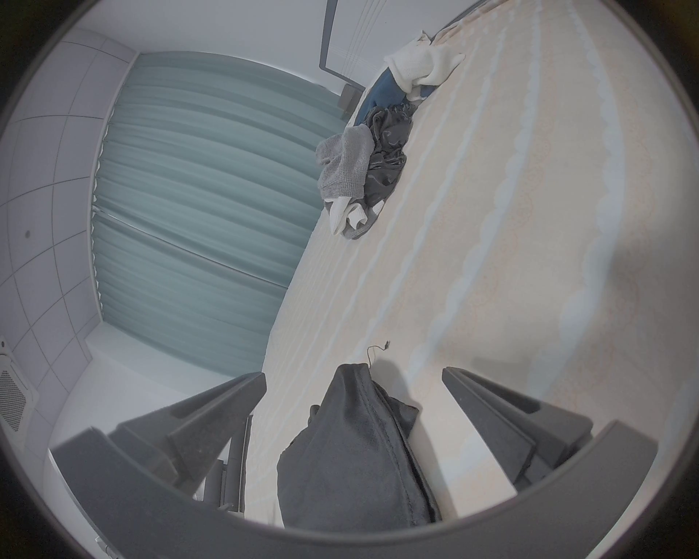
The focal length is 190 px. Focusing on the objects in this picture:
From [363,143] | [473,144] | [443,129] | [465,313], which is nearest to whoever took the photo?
[465,313]

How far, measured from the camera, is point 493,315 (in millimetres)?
96

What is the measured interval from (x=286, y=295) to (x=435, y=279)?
1.27 meters

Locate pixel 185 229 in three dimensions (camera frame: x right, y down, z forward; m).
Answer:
(-1.440, -0.444, 1.312)

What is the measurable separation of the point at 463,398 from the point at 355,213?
0.968ft

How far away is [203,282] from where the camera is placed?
154.1 centimetres

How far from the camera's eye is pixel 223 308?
169.3 centimetres

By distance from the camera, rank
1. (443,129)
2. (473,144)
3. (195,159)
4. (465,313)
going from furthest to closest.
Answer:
(195,159)
(443,129)
(473,144)
(465,313)

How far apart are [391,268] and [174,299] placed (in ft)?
7.54

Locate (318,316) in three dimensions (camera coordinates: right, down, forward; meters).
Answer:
(-0.068, 0.081, 0.411)

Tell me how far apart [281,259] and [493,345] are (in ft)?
5.51

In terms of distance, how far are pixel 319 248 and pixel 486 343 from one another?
67.9cm

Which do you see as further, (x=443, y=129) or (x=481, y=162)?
(x=443, y=129)

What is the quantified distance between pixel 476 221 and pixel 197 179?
1860mm

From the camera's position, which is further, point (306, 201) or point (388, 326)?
point (306, 201)

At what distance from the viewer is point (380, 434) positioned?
0.373 feet

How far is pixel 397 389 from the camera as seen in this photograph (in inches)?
5.64

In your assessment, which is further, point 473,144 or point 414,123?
point 414,123

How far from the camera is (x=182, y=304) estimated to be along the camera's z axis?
1.57 meters

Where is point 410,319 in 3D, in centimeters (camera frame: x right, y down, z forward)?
(5.5, 3.5, 16.3)

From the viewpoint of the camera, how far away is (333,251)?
49.6cm

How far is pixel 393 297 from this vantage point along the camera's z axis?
0.643 ft

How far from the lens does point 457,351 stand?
110 mm
